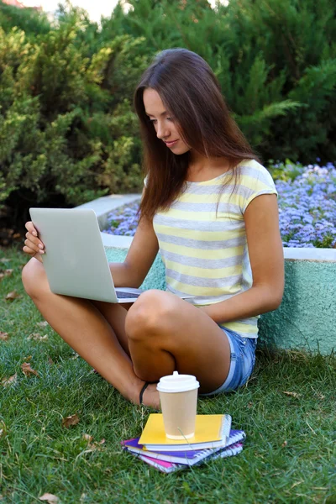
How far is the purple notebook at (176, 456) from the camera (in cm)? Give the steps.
Endpoints: (123, 445), (245, 435)
Real span ≈ 35.5 cm
Span in the image = √((245 - 123)² + (445 - 435)²) = 122 px
Focal length ≈ 720 px
Distance from the camera = focal length × real span / span in the image = 720 × 35.5 / 122 = 209.5 cm
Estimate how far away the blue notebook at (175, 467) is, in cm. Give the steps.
Endpoints: (128, 451), (242, 447)
Real span ≈ 33.0 cm
Span in the image = √((242 - 128)² + (451 - 447)²) = 114 px
Distance from the camera = focal length × real span / span in the image = 720 × 33.0 / 114 = 208.4 cm
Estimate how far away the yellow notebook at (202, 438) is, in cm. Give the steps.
Endpoints: (141, 432), (229, 433)
Real span ≈ 25.9 cm
Span in the image = √((229 - 141)² + (433 - 432)²) = 88 px
Distance from the camera = focal length × real span / span in the image = 720 × 25.9 / 88 = 211.9 cm
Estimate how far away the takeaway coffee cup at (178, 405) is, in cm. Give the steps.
Endpoints: (177, 371), (170, 439)
Real span ≈ 19.4 cm
Span in the image = √((177 - 170)² + (439 - 371)²) = 68 px
Distance from the camera = focal length × real span / span in the image = 720 × 19.4 / 68 = 205.4 cm
